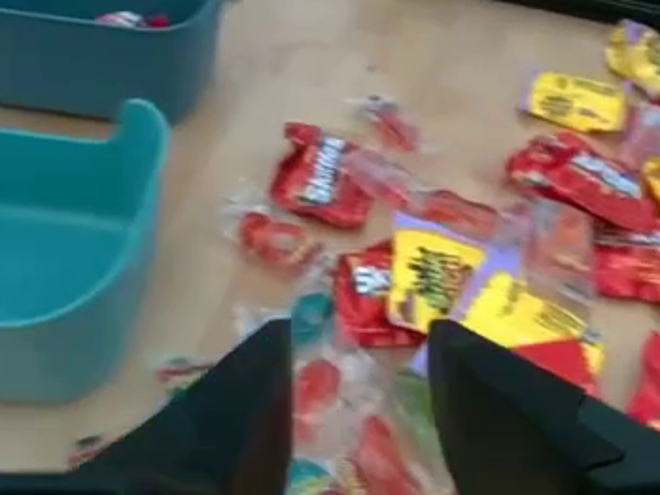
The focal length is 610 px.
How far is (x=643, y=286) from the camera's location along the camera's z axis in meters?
0.352

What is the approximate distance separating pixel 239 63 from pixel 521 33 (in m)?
0.276

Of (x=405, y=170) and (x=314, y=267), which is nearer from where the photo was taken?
(x=314, y=267)

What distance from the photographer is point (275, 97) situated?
1.497 feet

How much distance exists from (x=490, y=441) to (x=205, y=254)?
0.274 meters

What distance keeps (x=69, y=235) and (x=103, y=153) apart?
0.052 metres

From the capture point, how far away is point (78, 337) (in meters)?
0.226

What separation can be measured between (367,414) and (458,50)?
38.0 centimetres

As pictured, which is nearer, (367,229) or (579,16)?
(367,229)

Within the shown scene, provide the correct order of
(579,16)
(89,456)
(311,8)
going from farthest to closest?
(579,16), (311,8), (89,456)

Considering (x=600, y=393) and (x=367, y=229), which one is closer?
(x=600, y=393)

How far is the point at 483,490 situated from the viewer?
0.083 m

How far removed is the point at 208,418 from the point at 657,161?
449mm

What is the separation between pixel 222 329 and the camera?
30.5 cm

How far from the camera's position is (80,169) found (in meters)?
0.322

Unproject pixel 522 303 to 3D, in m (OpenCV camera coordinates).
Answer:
(0.100, 0.029, 0.321)

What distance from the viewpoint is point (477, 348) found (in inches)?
3.67

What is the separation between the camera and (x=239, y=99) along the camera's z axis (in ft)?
1.479

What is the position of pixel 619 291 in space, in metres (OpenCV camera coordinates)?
(0.164, 0.025, 0.351)

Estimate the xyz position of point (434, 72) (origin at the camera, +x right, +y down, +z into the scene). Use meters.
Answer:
(0.086, -0.146, 0.512)

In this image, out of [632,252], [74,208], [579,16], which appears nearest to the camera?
[74,208]

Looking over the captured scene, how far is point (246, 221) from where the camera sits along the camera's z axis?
0.349 m

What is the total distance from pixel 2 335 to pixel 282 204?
0.615ft
